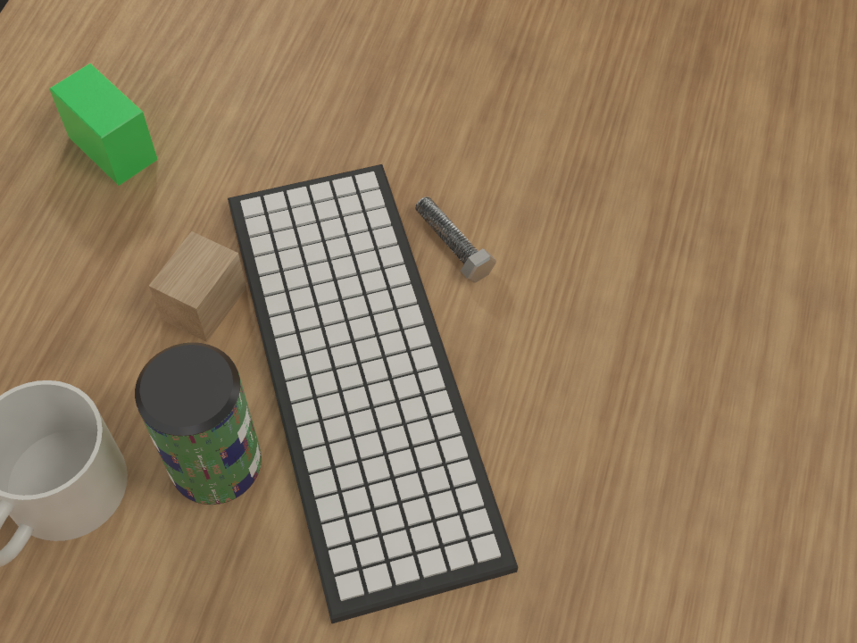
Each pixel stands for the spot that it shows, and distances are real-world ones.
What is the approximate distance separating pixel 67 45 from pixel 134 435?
1.311ft

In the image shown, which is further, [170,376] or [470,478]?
[470,478]

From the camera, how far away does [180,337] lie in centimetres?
87.2

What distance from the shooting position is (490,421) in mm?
837

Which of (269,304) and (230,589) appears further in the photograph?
(269,304)

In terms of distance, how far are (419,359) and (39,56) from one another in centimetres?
46.5

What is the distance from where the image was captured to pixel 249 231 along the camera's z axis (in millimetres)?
902

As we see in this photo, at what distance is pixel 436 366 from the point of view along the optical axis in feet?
2.770

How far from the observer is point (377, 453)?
2.641 ft

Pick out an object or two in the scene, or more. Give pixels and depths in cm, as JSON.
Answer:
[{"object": "keyboard", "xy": [367, 396], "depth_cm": 83.1}, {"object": "block", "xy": [198, 286], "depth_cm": 83.8}]

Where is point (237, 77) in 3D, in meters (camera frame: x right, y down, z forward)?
(-0.169, -0.216, 1.007)

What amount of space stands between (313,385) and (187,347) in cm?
13.0

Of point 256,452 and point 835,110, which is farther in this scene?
point 835,110

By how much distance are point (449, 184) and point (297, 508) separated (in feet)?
1.005

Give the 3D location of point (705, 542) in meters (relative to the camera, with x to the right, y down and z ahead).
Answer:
(0.192, 0.153, 0.791)

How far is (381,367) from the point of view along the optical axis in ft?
2.757

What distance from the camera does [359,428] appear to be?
81.5 centimetres

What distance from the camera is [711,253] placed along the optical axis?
0.915m
